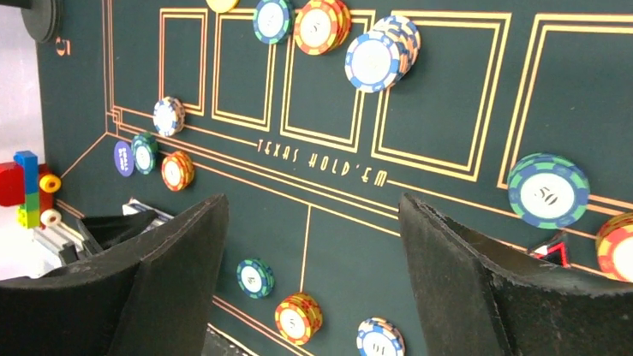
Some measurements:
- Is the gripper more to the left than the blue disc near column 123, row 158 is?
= no
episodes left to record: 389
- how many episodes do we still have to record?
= There are 389 episodes left to record.
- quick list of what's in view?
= poker chips, dark game mat, gripper fingers, colorful toy blocks
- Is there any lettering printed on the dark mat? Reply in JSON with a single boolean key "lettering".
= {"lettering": true}
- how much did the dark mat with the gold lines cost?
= Can't tell the mat's price from a photo.
